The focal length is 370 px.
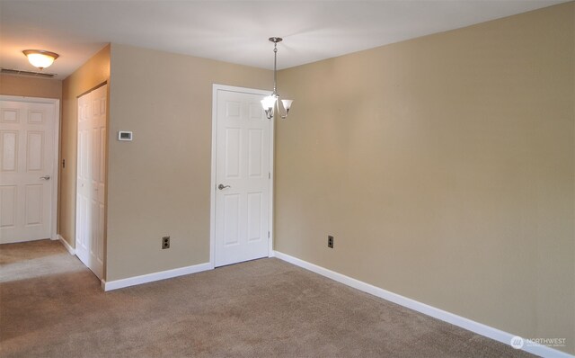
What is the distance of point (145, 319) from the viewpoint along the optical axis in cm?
303

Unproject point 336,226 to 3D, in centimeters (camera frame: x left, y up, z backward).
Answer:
(-53, -51, -403)

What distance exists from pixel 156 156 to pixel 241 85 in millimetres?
1331

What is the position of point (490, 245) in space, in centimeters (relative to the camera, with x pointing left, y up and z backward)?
(-154, -50, -281)

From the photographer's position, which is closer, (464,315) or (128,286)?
(464,315)

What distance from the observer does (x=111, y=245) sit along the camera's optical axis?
362cm

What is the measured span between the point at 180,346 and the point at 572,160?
2921mm

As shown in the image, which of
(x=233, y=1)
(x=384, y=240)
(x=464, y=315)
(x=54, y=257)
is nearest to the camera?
(x=233, y=1)

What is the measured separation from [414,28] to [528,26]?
2.58 feet

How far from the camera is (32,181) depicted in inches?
215

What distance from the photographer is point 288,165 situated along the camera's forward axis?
464 cm

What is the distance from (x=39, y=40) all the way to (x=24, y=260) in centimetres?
268

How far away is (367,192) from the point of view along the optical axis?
3.70 meters

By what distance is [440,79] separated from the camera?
3.09 m

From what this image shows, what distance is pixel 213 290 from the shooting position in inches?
145

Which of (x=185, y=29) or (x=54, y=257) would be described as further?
(x=54, y=257)

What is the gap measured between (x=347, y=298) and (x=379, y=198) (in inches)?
39.5

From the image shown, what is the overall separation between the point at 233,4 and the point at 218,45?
42.5 inches

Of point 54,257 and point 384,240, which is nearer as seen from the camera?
point 384,240

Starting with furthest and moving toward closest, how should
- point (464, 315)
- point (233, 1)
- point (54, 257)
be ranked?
point (54, 257) → point (464, 315) → point (233, 1)

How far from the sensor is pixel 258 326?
116 inches

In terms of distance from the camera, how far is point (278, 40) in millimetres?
3373

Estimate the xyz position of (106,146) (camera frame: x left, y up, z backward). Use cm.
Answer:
(178, 32, -366)
